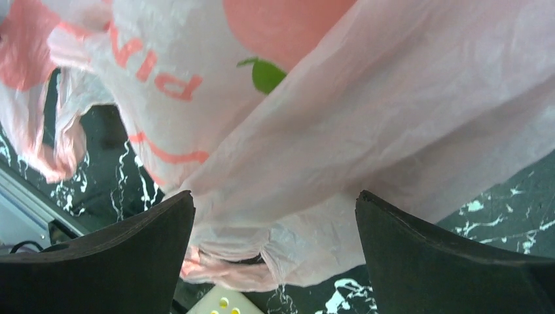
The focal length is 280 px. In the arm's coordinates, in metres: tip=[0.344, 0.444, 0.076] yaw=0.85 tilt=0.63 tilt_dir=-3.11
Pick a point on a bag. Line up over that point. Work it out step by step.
Bag: pixel (297, 103)
Spot straight below the gripper: (278, 178)
Error right in the picture ≈ 0.009 m
Error up in the picture ≈ 0.044 m
Picture right, in the arm's axes = (cos(yaw), sin(yaw)) = (cos(0.85), sin(0.85)) = (0.660, 0.751)
Picture up, in the arm's axes = (-sin(yaw), cos(yaw)) = (-0.751, 0.660)
Move = error right × picture right + error up × picture up = 0.009 × (0.660, 0.751) + 0.044 × (-0.751, 0.660) = (-0.027, 0.036) m
Goal = tip + move = (0.344, 0.444) + (-0.027, 0.036) = (0.317, 0.480) m
Distance to move = √((-0.027)² + 0.036²) = 0.045 m
Lined up already (within 0.02 m)? 0.045 ≥ 0.02, so no
